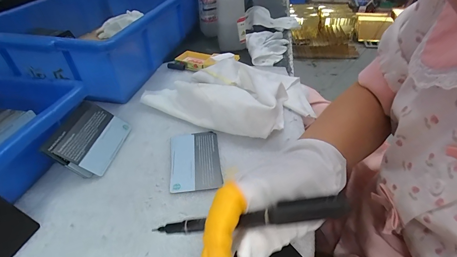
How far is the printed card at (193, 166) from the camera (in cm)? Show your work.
Edge pixels: (196, 132), (196, 190)
True size ~ 6.6 cm
Size in the image = 190 - 132 = 58 px
Focal length ~ 260 px
Distance from the camera = focal length * true size / size in the image = 260 * 6.6 / 58 = 29.6 cm
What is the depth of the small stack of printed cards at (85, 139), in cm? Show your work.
Edge pixels: (104, 109), (68, 168)
True size ~ 8.0 cm
Size in the image = sqrt((104 - 68)**2 + (168 - 109)**2) = 69 px
Distance from the camera = focal length * true size / size in the image = 260 * 8.0 / 69 = 30.1 cm
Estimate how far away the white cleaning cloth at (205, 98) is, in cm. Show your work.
Edge pixels: (145, 91), (280, 129)
True size ~ 20.1 cm
Size in the image = sqrt((280 - 145)**2 + (129 - 91)**2) = 140 px
Distance from the camera = focal length * true size / size in the image = 260 * 20.1 / 140 = 37.3 cm
